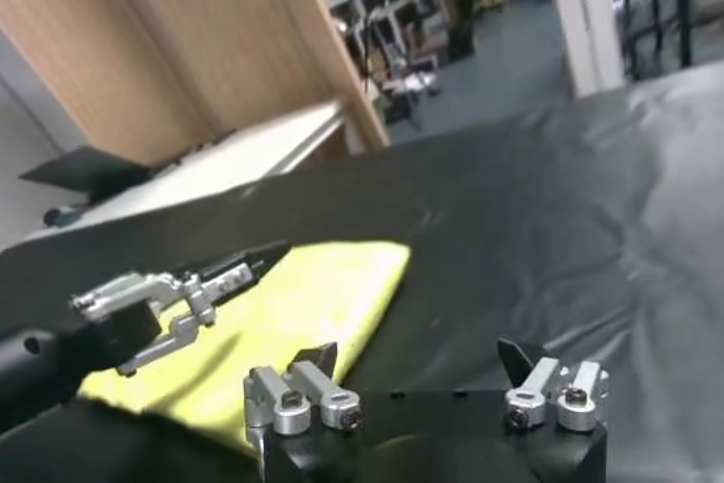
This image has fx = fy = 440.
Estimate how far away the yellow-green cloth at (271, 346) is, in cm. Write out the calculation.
True size: about 22.7 cm
Edges: (164, 414), (405, 263)
Size in pixels = sqrt((405 - 164)^2 + (414 - 263)^2) = 284 px
Depth = focal length * true size / size in pixels = 440 * 22.7 / 284 = 35.2 cm
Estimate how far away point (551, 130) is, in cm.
52.2
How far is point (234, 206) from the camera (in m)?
0.80
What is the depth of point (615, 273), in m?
0.30
